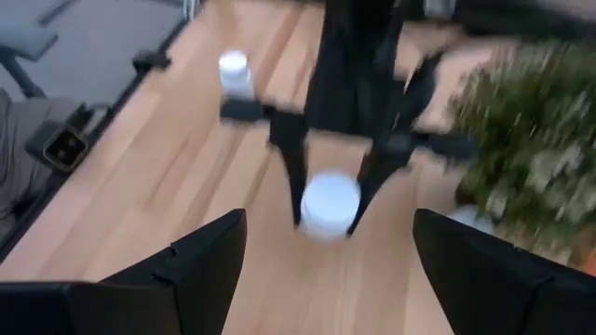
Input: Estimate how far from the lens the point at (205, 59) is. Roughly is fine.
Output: Estimated at 48cm.
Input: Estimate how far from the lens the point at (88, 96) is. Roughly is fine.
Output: Estimated at 41cm.
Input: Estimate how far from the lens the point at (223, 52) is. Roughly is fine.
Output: Estimated at 49cm.
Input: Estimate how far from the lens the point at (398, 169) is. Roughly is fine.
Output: Estimated at 22cm.
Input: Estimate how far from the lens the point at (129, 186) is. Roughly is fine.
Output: Estimated at 37cm.
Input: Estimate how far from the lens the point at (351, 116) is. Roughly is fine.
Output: Estimated at 17cm.
